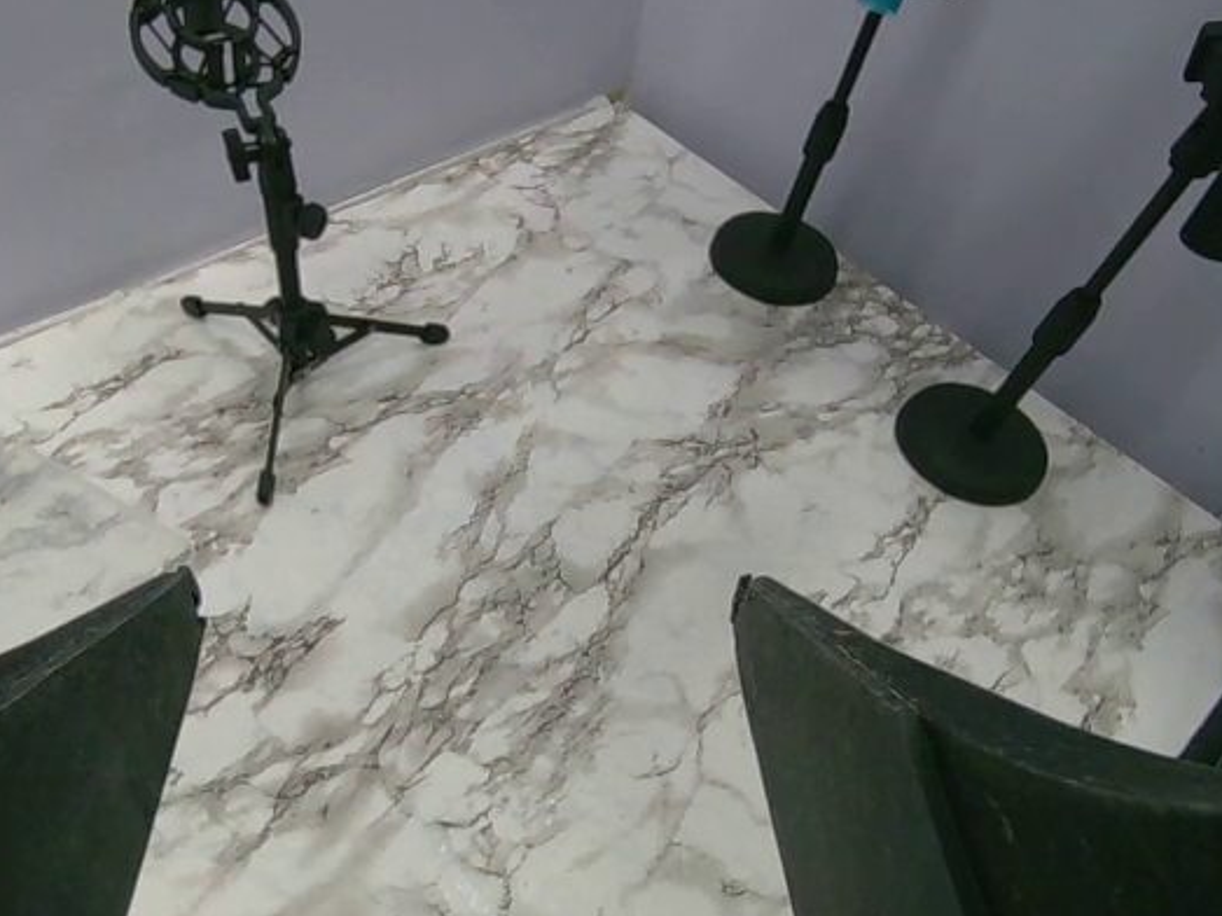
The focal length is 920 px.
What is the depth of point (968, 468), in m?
0.654
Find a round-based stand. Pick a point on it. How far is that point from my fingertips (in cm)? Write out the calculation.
Where the fingertips would meet: at (464, 601), depth: about 14.9 cm
Round-based stand: at (1003, 468), depth: about 65.7 cm
Forward = object depth - fingertip depth = 65.7 - 14.9 = 50.8 cm
Right of the fingertips: about 36.8 cm
Down from the fingertips: about -3.1 cm
Straight-line distance = sqrt(forward^2 + right^2 + down^2) = sqrt(50.8^2 + 36.8^2 + (-3.1)^2) = 62.8 cm
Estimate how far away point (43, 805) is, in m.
0.101
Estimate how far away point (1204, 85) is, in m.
0.460
